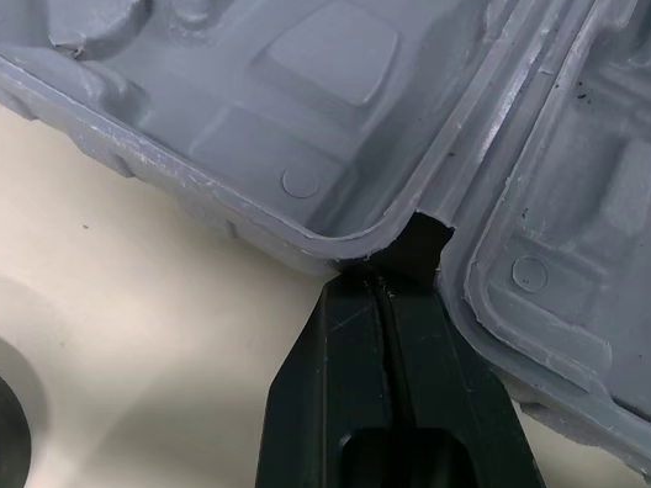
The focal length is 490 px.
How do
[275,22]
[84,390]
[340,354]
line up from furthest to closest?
1. [275,22]
2. [84,390]
3. [340,354]

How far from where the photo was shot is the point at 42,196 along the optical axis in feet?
0.310

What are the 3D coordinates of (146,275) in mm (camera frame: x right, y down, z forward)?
(-35, 6, 93)

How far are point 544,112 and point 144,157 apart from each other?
0.080 m

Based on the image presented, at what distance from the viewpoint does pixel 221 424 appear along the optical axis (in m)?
0.086

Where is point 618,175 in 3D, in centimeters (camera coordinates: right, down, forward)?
(6.5, -1.5, 10.7)

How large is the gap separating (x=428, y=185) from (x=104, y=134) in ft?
0.192

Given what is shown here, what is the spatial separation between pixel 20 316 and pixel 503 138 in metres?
0.099

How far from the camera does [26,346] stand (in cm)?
8.7

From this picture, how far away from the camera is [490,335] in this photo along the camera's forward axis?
0.259 feet

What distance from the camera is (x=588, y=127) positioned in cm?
11.0

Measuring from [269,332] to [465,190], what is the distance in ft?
0.146

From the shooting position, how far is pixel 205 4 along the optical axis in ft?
0.366

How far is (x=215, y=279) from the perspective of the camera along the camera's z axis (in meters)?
0.092

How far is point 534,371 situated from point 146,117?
0.287 feet

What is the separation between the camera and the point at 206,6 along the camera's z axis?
112 mm

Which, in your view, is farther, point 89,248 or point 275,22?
point 275,22

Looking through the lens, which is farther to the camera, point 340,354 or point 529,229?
point 529,229

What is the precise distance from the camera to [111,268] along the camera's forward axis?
0.093 metres

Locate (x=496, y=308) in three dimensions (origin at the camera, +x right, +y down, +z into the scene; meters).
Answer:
(0.029, 0.011, 0.083)

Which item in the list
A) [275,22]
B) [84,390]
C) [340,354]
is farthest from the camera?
[275,22]

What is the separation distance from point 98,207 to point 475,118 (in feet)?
0.252

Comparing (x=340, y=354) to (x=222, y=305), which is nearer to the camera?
(x=340, y=354)
